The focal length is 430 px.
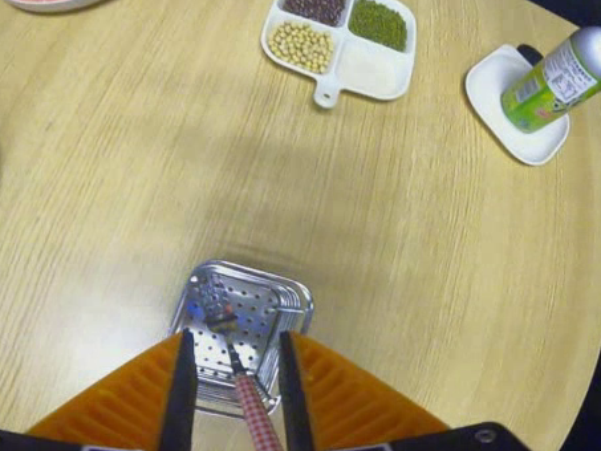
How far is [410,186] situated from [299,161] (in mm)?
106

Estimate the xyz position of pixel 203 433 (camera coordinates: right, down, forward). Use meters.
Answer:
(-0.069, 0.194, 0.307)

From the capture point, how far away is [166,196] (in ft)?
1.124

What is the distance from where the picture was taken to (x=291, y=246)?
13.90 inches

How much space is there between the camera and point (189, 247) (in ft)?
1.104

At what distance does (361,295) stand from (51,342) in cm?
25.5

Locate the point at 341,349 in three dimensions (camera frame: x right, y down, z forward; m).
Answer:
(0.036, 0.117, 0.342)

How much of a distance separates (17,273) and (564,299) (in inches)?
20.50

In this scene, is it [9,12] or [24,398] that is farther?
[9,12]

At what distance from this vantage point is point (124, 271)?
0.322m

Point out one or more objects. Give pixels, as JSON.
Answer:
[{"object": "wire cutlery holder", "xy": [242, 320]}]

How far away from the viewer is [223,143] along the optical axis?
36.2 cm

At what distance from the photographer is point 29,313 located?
0.974ft

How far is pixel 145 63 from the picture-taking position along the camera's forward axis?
1.195ft

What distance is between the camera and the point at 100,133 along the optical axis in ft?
1.121

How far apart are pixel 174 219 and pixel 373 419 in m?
0.276

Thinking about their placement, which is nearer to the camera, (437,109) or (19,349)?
(19,349)

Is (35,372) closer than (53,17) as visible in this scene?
Yes
